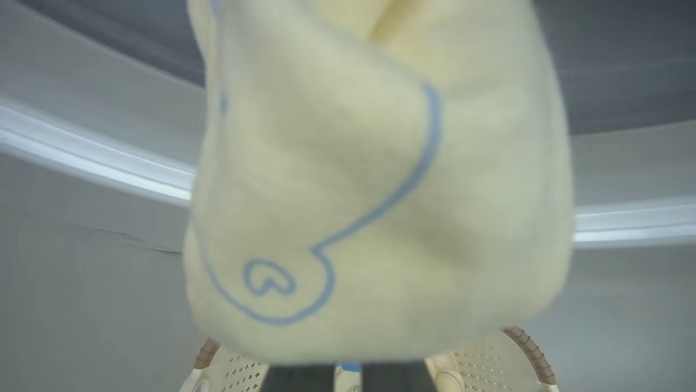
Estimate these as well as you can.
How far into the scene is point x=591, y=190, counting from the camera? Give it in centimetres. It's about 12.1 centimetres away.
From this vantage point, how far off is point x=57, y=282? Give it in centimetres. Roughly 34.2 centimetres.
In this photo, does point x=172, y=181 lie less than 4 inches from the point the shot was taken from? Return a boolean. False
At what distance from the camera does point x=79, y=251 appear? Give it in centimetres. Its depth is about 35.8 centimetres.
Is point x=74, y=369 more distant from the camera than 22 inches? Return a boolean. False
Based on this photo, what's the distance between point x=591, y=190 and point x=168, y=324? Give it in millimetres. Roughly 450 millimetres.
